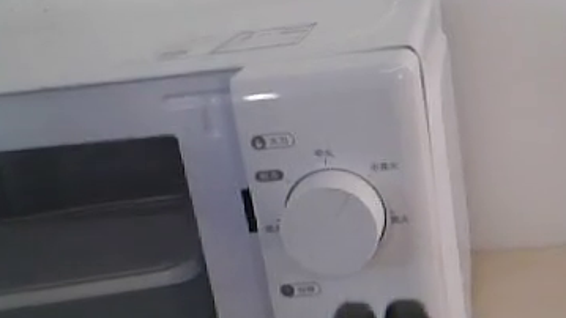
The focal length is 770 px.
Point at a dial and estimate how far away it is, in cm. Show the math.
Position in the image: (335, 221)
Edge pixels: (317, 275), (348, 172)
Apparent size = √((348 − 317)² + (275 − 172)²) = 108 px
Real size ≈ 4.9 cm
Depth = focal length × real size / apparent size = 770 × 4.9 / 108 = 34.9 cm
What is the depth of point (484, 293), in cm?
65.0
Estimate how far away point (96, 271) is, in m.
0.499
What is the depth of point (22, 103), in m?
0.383
